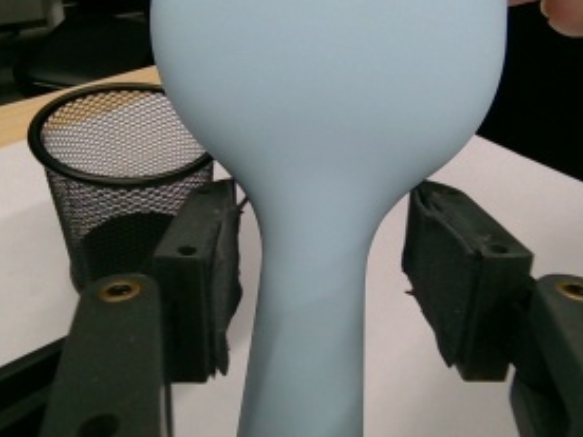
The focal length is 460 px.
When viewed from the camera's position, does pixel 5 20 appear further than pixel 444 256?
Yes

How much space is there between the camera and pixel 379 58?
0.282ft

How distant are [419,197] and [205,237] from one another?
4.8 centimetres

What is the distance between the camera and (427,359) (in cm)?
26.5

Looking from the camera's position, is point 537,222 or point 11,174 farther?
point 537,222

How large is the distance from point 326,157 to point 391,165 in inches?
0.55

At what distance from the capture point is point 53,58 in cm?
95.6

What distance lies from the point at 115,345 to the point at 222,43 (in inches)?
2.28

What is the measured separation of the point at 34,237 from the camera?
0.946ft

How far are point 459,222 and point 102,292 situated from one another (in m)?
0.07

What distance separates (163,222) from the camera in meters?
0.22

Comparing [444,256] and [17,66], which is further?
[17,66]

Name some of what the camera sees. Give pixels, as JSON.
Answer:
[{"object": "black mesh cup", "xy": [115, 180]}]

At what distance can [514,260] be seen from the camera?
0.07 m

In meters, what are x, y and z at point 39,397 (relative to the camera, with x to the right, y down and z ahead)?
(-0.037, 0.026, 0.067)

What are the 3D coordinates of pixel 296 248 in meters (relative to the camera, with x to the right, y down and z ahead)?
(0.001, 0.006, 0.094)

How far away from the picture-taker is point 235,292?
0.10m

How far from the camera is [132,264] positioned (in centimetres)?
23.0
